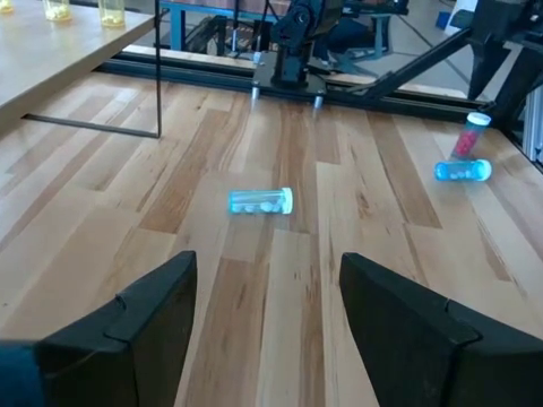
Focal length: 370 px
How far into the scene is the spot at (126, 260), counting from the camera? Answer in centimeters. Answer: Its depth is about 29.8 cm.
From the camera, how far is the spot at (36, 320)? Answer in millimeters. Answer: The spot at (36, 320) sits about 243 mm away.
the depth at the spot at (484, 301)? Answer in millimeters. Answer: Roughly 324 mm.
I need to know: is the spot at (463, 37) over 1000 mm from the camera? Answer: nope
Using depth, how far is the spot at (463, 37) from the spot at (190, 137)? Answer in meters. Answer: ~0.429 m
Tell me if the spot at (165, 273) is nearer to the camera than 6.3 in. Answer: yep
